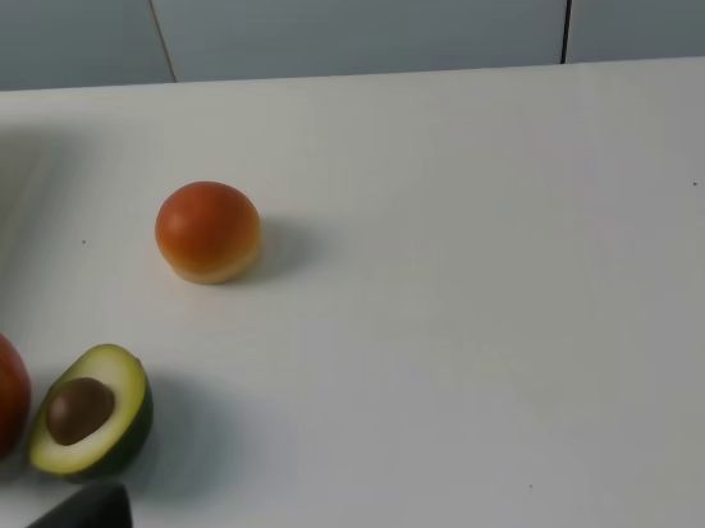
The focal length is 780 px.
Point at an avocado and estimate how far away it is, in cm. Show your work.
Position in the image: (126, 425)
Opposite edges: (66, 477), (127, 353)
Span in the image = √((127 - 66)² + (477 - 353)²) = 138 px
Actual span ≈ 6.9 cm
Depth = focal length · actual span / span in the image = 780 · 6.9 / 138 = 39.0 cm
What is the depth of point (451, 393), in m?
0.437
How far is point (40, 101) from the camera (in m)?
0.625
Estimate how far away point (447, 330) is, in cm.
46.5
